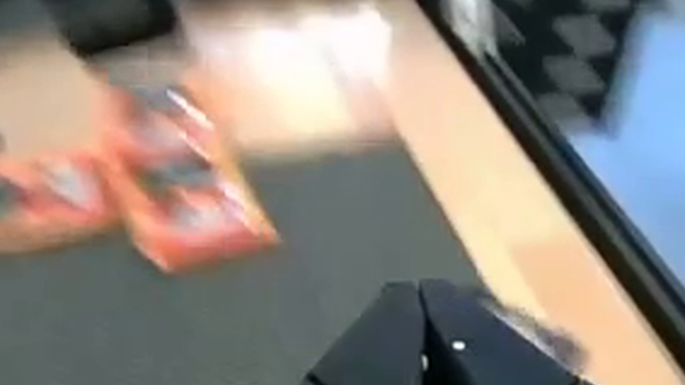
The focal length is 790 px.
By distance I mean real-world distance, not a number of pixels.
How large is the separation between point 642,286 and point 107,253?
27.6 centimetres

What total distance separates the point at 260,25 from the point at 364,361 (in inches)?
20.73

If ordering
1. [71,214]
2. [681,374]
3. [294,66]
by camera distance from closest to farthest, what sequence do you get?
[681,374] → [71,214] → [294,66]

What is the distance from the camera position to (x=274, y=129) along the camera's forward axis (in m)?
0.489

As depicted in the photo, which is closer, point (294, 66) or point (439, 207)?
point (439, 207)

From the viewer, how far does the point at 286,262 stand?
0.406 m

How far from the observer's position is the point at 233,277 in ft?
1.304

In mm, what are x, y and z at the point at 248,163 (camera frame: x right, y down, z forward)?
(-56, -17, 463)

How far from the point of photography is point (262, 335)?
14.60 inches

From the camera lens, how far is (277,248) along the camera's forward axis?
0.413 meters

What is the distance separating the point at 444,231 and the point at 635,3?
0.392 metres

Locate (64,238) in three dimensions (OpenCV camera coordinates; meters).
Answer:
(-0.145, 0.024, 0.410)

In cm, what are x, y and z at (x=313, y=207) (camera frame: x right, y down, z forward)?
(-1.6, 0.8, 43.9)

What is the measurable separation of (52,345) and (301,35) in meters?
0.301

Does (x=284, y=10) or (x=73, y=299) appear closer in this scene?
(x=73, y=299)

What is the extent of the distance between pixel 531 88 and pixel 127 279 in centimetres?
46.6

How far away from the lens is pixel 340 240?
42.0 cm

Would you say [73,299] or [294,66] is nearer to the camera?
[73,299]

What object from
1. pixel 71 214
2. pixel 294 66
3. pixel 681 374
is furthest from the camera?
pixel 294 66

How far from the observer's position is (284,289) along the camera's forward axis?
39.3 centimetres

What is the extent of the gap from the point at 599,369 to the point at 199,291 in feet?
0.639

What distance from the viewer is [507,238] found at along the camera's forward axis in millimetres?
428

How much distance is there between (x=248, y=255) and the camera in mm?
409
